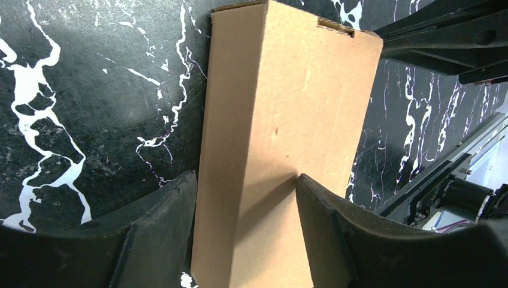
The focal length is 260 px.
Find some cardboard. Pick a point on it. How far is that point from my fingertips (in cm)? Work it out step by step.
Where the fingertips would meet: at (245, 177), depth ≈ 14.9 cm
Cardboard: at (293, 63), depth ≈ 12.4 cm
Ahead = object depth - fingertip depth = 12.4 - 14.9 = -2.5 cm
Right of the fingertips ≈ 2.4 cm
Down from the fingertips ≈ -5.7 cm
Distance = √(ahead² + right² + down²) = √((-2.5)² + 2.4² + (-5.7)²) = 6.7 cm
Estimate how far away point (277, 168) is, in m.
0.138
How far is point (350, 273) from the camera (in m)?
0.070
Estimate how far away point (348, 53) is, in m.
0.142
